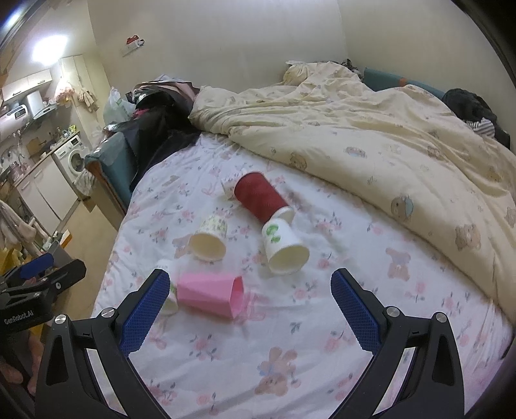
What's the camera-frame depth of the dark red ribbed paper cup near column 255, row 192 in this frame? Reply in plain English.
From the viewpoint of this photo, the dark red ribbed paper cup near column 255, row 192 is 40.5 centimeters away.
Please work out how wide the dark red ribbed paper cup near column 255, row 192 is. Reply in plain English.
The dark red ribbed paper cup near column 255, row 192 measures 7.3 centimeters across.
